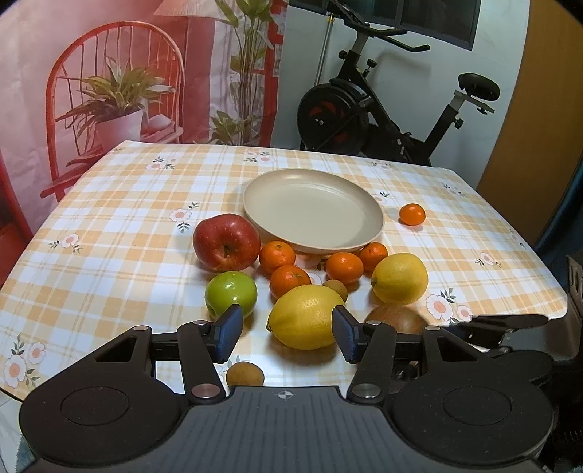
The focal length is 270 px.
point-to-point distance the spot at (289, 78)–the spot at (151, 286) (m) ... 1.580
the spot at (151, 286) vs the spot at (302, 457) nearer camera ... spot at (302, 457)
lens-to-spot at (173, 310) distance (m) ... 0.243
